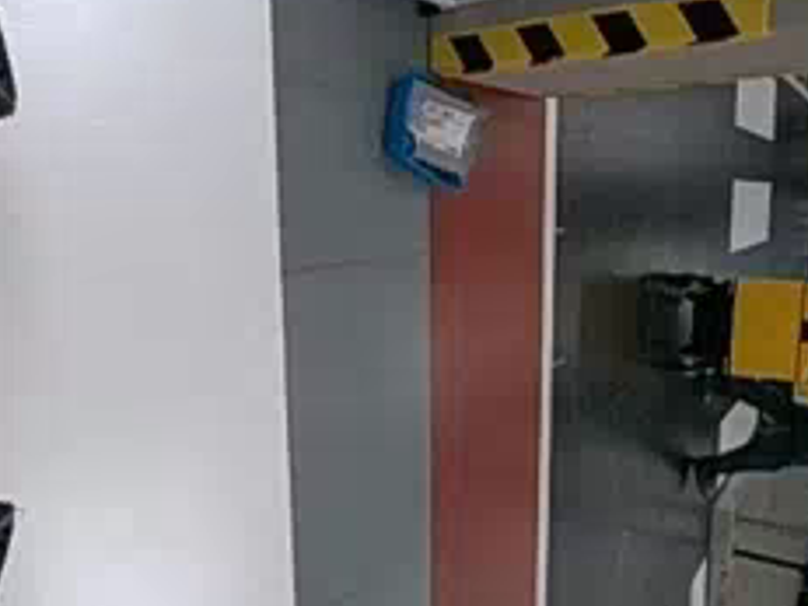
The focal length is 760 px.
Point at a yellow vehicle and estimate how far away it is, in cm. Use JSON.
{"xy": [739, 327], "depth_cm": 404.0}
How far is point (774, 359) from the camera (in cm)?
395.8
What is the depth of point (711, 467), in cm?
553.2
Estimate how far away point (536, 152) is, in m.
2.69
